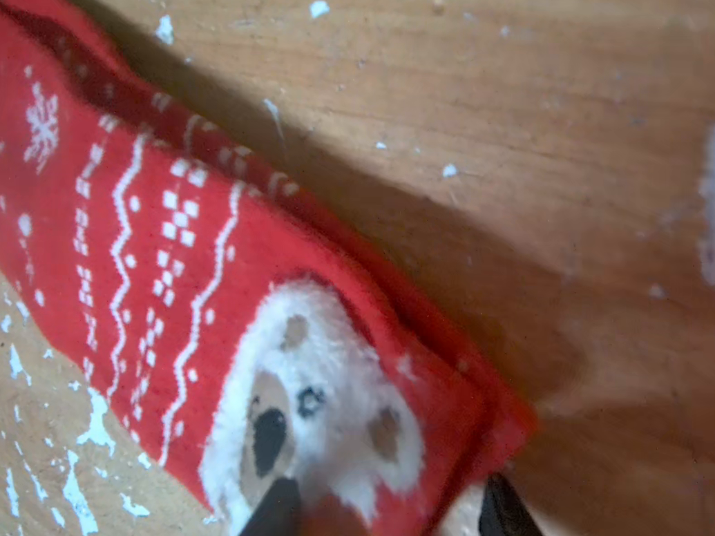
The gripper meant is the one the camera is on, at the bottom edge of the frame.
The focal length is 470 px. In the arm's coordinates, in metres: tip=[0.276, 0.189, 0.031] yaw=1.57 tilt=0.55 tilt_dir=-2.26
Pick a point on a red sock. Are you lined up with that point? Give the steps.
Red sock: at (269, 358)
Where the gripper would land: (393, 503)
Gap right in the picture ≈ -0.030 m
Gap up in the picture ≈ 0.025 m
Picture right, in the arm's axes = (cos(yaw), sin(yaw)) = (cos(1.57), sin(1.57)) = (0.001, 1.000)
Picture up, in the arm's axes = (-sin(yaw), cos(yaw)) = (-1.000, 0.001)
Move = gap right * picture right + gap up * picture up = -0.030 * (0.001, 1.000) + 0.025 * (-1.000, 0.001) = (-0.025, -0.030) m
Goal = tip + move = (0.276, 0.189) + (-0.025, -0.030) = (0.251, 0.159) m
Length of the move = sqrt((-0.025)^2 + (-0.030)^2) = 0.039 m
Lined up (within 0.02 m)? 0.039 >= 0.02, so no
